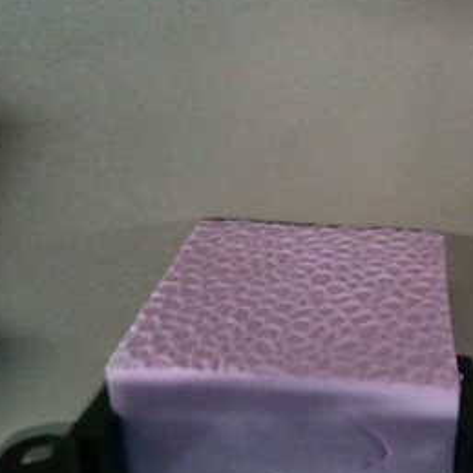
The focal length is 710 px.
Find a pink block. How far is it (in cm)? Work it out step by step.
Pixel: (283, 378)
Opposite edges: (112, 396), (457, 396)
Span in the image = 457 - 112 = 345 px
Physical span ≈ 6.1 cm
Depth = focal length * physical span / span in the image = 710 * 6.1 / 345 = 12.6 cm
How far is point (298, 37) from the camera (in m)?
0.160
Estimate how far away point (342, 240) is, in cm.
16.9
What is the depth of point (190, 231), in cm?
18.0
